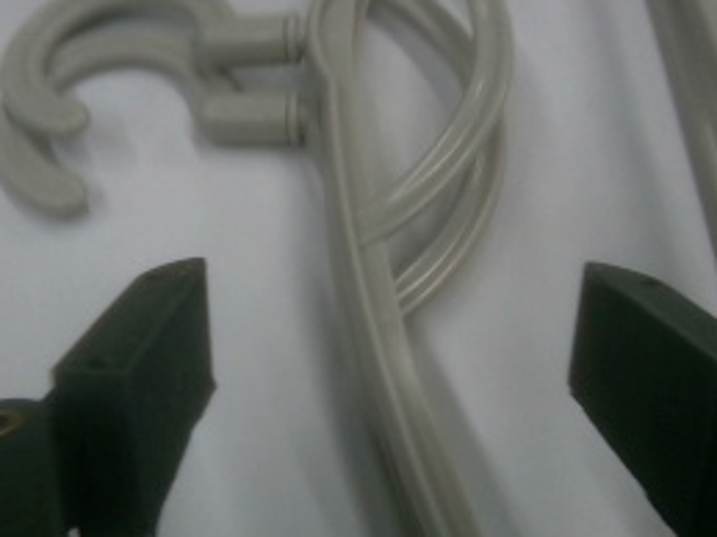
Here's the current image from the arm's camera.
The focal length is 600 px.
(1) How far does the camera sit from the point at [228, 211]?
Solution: About 152 mm.
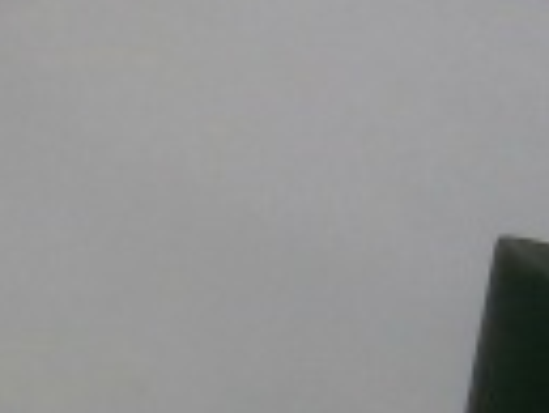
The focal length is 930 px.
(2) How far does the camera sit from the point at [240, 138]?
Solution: About 341 mm.
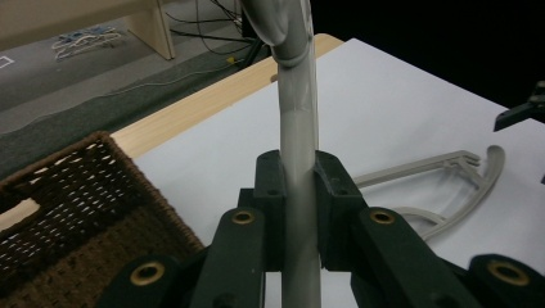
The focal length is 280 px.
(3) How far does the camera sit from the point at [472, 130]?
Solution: About 502 mm.
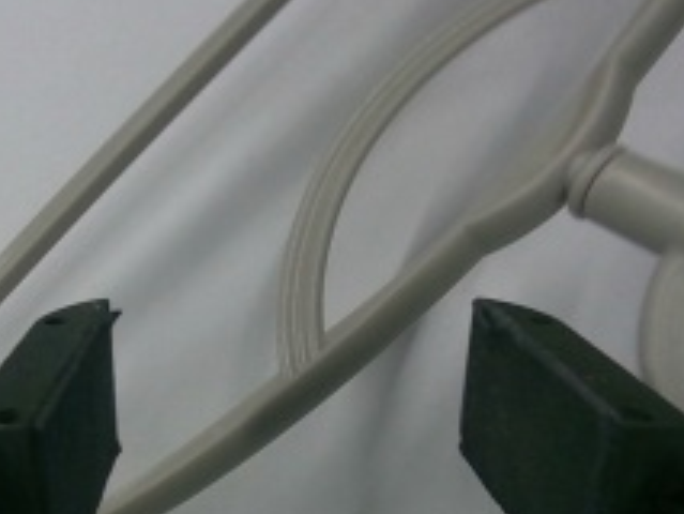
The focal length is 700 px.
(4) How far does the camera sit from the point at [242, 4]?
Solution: About 233 mm.
